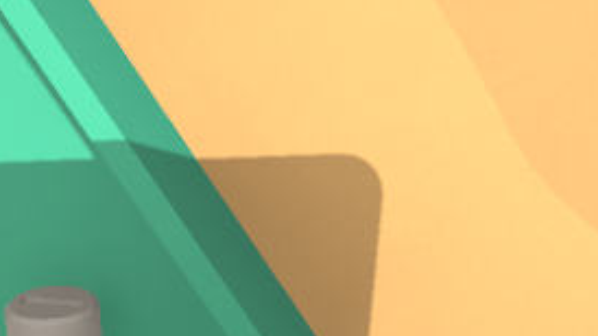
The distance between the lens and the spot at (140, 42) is 10.0 centimetres.
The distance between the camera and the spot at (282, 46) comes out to 9.8 centimetres.
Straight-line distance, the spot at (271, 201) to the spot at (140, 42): 2.4 centimetres.
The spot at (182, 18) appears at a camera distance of 9.9 centimetres.
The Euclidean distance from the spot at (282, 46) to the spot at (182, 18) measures 1.2 centimetres.
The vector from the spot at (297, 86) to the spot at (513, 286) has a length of 3.4 centimetres.
